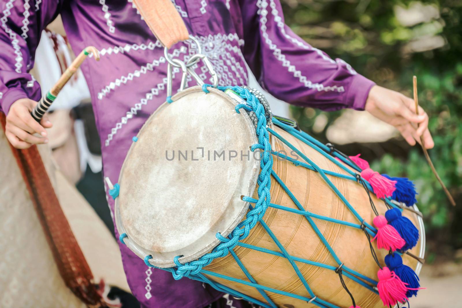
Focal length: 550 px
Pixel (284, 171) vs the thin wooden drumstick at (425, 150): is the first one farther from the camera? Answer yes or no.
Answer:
No.
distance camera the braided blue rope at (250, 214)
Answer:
0.945 meters.
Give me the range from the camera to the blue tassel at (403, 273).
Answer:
1.085 meters.
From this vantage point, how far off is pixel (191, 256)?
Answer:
0.948 meters.
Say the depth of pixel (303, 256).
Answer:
1.043 meters.
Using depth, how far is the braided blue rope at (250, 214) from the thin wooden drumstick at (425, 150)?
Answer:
0.503 meters.
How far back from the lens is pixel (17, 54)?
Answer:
1.130 meters.
